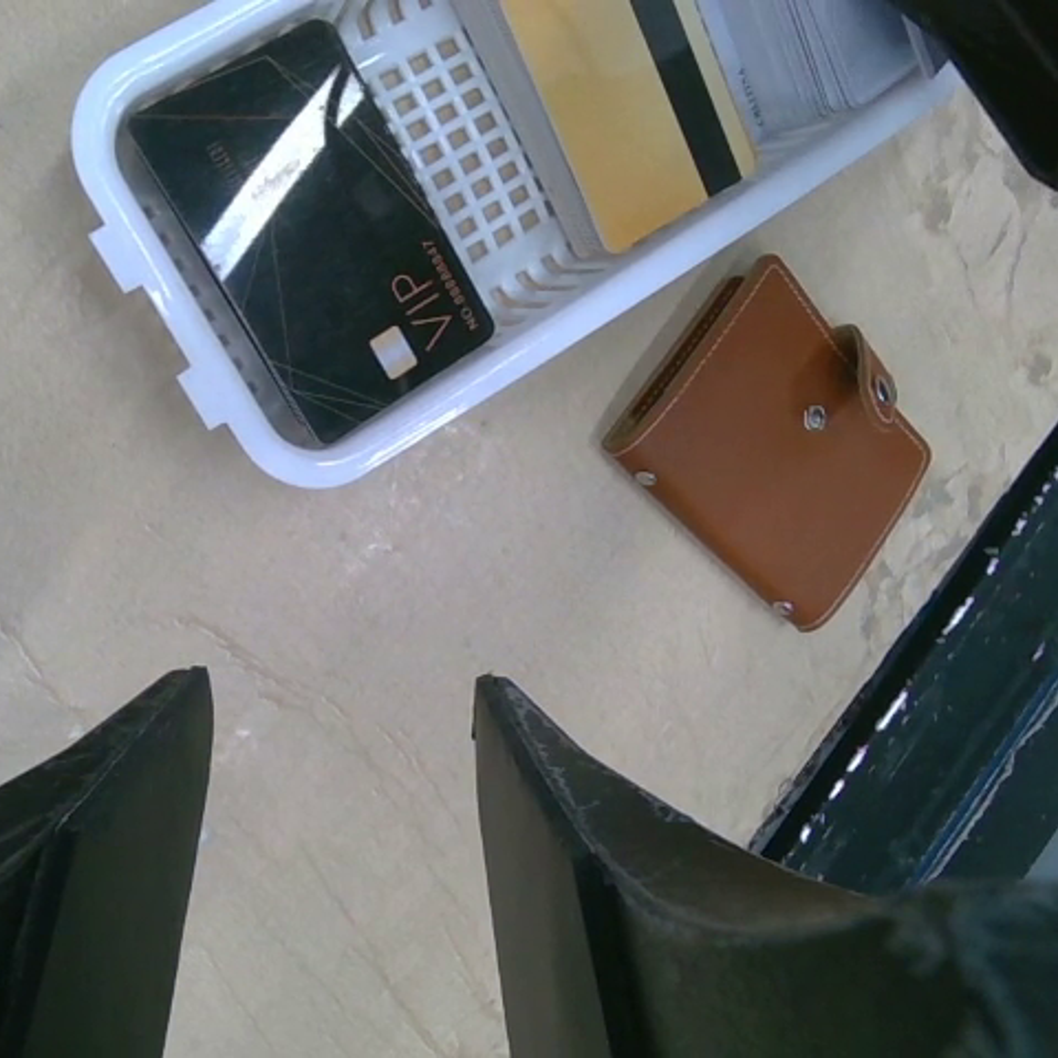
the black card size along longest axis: 84 millimetres
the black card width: 53 millimetres
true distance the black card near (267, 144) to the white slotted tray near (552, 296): 87 millimetres
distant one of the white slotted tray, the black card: the white slotted tray
